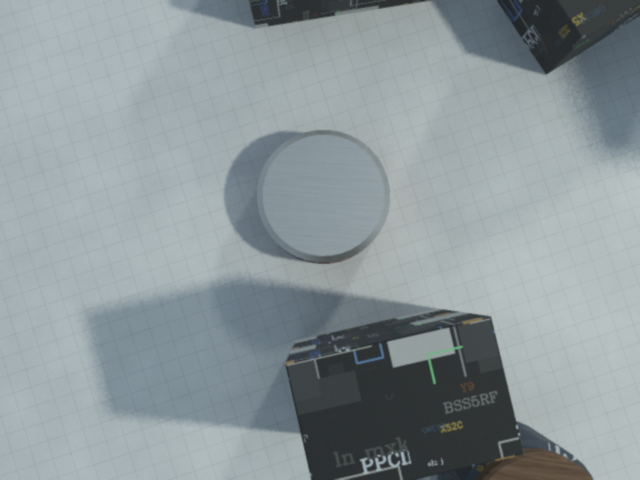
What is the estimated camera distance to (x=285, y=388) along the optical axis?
0.534 m

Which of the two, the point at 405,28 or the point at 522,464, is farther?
the point at 405,28

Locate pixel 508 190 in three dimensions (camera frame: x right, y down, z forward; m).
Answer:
(0.127, -0.033, 0.543)

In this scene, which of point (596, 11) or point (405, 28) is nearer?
point (596, 11)

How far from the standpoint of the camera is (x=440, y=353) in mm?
367

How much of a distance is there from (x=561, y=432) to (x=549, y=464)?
0.356ft

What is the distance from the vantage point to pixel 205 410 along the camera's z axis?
53.3cm

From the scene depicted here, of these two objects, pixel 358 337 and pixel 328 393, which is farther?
pixel 358 337

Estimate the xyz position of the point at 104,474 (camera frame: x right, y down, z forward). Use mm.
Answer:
(-142, 155, 531)

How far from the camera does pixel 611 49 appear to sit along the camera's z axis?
1.802ft

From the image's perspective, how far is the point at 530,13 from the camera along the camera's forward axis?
514 millimetres

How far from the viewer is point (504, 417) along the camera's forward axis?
0.366 meters

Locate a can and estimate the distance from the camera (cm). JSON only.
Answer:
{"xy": [323, 196], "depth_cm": 50.7}

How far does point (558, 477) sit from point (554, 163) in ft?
0.702

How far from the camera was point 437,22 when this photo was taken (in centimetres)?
55.0

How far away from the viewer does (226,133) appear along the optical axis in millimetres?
545

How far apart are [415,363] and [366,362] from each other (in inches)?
0.88

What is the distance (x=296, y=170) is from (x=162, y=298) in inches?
4.98
